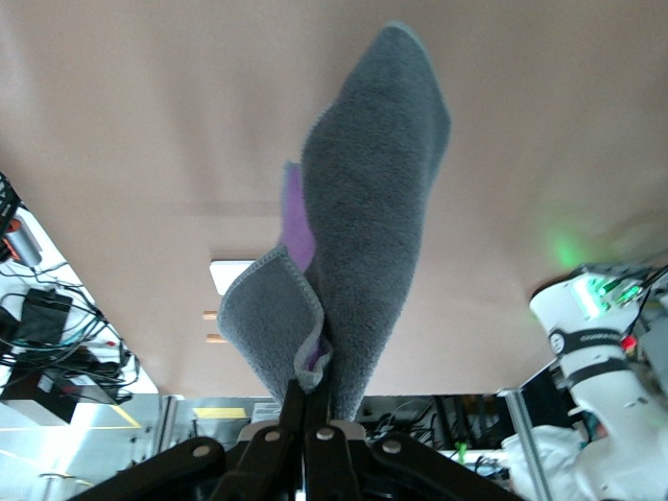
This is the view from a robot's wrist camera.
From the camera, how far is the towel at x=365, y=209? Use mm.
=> Close to 179 mm.
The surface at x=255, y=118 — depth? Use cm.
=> Approximately 52.1 cm.
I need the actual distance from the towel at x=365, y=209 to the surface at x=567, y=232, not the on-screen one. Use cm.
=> That's roughly 68.2 cm.
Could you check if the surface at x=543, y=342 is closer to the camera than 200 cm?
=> yes
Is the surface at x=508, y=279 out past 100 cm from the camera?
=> no
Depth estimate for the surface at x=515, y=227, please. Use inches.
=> The camera is 28.0 in from the surface at x=515, y=227.
